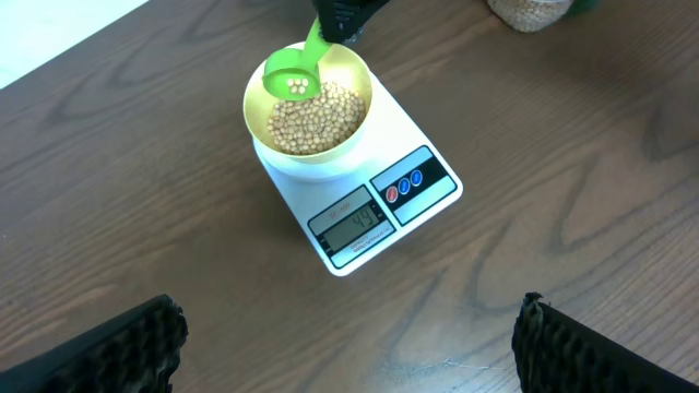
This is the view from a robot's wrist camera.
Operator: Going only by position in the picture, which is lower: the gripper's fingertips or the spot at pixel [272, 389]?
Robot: the spot at pixel [272, 389]
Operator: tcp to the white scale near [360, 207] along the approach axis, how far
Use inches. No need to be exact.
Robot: 9 in
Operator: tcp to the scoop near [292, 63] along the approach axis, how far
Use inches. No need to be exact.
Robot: 8 in
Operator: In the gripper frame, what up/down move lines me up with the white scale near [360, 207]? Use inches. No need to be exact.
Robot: 3 in down
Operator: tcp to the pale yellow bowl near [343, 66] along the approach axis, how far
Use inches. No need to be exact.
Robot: 11 in
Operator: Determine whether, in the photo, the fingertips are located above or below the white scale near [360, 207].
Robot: below
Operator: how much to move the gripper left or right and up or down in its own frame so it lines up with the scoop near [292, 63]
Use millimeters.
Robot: 44 mm left; 46 mm up
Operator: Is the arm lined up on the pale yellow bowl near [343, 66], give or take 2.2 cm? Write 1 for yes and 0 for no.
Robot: 0
